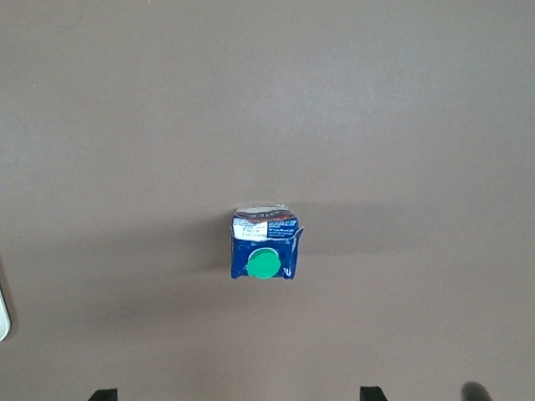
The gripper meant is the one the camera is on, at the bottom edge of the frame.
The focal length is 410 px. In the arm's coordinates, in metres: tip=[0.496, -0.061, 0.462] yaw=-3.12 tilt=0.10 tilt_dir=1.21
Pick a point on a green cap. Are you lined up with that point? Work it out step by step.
Green cap: pixel (262, 262)
Going straight down, the gripper lands at: (262, 251)
Error right in the image ≈ 0.000 m
Error up in the image ≈ -0.011 m
Image right, in the arm's axes = (cos(yaw), sin(yaw)) = (cos(-3.12), sin(-3.12)) = (-1.000, -0.022)
Image up, in the arm's axes = (-sin(yaw), cos(yaw)) = (0.022, -1.000)
Move = error right · image right + error up · image up = 0.000 · (-1.000, -0.022) + (-0.011) · (0.022, -1.000) = (0.000, 0.011) m
New position = tip + move = (0.496, -0.061) + (0.000, 0.011) = (0.496, -0.050) m
Length of the move = √(0.000² + 0.011²) = 0.011 m
Lined up (within 0.02 m)? 0.011 < 0.02, so yes
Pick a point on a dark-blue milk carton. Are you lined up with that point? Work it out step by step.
Dark-blue milk carton: pixel (265, 230)
Going straight down, the gripper lands at: (262, 251)
Error right in the image ≈ 0.003 m
Error up in the image ≈ 0.021 m
Image right, in the arm's axes = (cos(yaw), sin(yaw)) = (cos(-3.12), sin(-3.12)) = (-1.000, -0.022)
Image up, in the arm's axes = (-sin(yaw), cos(yaw)) = (0.022, -1.000)
Move = error right · image right + error up · image up = 0.003 · (-1.000, -0.022) + 0.021 · (0.022, -1.000) = (-0.003, -0.021) m
New position = tip + move = (0.496, -0.061) + (-0.003, -0.021) = (0.493, -0.082) m
Length of the move = √((-0.003)² + (-0.021)²) = 0.021 m
Lined up (within 0.02 m)? 0.021 ≥ 0.02, so no
